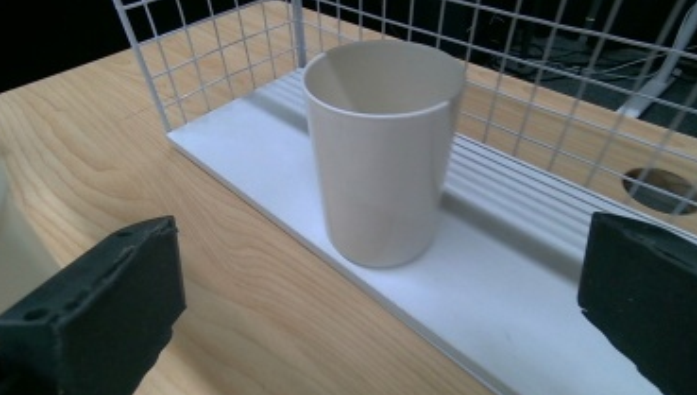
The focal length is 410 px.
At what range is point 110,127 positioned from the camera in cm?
37.4

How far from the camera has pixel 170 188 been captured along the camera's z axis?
312 mm

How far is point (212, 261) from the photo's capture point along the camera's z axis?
0.260 meters

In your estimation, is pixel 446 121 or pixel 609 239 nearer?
pixel 609 239

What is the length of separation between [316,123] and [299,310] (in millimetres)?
112

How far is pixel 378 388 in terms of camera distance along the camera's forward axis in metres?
0.200

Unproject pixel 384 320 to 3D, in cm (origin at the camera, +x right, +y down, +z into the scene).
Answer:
(2.0, 6.8, 22.7)

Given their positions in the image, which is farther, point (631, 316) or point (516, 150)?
point (516, 150)

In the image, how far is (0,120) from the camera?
393mm

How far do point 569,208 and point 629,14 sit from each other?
198.6cm

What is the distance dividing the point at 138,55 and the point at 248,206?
139mm

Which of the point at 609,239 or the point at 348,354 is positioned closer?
the point at 609,239

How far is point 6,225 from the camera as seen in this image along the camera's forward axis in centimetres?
14.8

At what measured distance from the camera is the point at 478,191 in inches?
10.71

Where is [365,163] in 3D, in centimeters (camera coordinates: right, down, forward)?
(0.7, -1.4, 17.5)

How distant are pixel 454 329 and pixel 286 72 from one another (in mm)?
328

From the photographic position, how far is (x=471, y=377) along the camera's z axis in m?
0.203
